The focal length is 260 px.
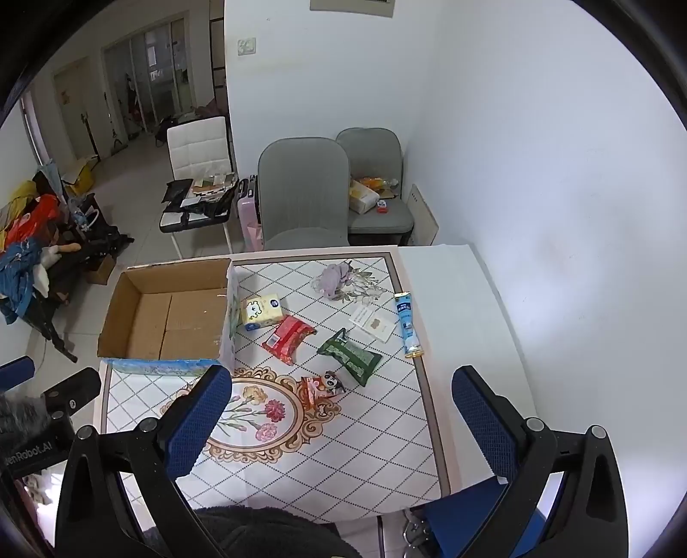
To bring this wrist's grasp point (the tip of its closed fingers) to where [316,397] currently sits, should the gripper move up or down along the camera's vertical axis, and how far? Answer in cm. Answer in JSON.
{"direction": "down", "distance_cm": 17.9}

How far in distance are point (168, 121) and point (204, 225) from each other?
3.306 meters

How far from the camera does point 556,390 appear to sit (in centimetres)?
48.6

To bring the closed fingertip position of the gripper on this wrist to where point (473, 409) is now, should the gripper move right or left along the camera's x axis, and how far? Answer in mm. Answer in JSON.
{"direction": "right", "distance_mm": 52}

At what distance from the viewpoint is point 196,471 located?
0.404m

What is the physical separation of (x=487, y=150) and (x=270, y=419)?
1.019 m

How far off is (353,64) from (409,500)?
65.43 inches

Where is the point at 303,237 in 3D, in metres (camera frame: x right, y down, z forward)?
(-0.173, -0.251, 1.210)

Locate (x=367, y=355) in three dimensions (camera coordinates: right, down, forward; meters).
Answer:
(0.058, 0.141, 0.571)

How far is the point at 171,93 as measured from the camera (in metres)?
2.702

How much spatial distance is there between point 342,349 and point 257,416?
238 millimetres

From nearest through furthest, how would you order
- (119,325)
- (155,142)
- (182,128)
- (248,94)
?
(119,325) → (248,94) → (182,128) → (155,142)

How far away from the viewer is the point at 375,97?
1120 millimetres

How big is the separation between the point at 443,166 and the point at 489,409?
46.83 inches

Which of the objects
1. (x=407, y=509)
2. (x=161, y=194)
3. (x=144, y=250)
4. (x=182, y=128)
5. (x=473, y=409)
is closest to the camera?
(x=473, y=409)

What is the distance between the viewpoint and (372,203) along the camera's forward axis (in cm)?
133.7

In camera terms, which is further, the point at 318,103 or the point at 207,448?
the point at 318,103

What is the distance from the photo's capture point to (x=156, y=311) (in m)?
0.603

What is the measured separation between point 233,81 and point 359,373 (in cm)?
142.8

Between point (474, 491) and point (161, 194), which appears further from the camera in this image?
point (161, 194)

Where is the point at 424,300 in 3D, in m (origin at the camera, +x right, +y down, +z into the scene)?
(0.230, 0.025, 0.708)

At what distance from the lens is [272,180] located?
3.357ft

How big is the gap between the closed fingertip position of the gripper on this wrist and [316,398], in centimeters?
41.9

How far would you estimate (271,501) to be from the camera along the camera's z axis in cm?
39.4

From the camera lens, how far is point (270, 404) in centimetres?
51.9

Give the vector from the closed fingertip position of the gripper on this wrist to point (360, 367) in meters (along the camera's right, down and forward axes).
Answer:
(0.040, 0.129, 0.426)

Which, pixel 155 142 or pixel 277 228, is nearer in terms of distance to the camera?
pixel 277 228
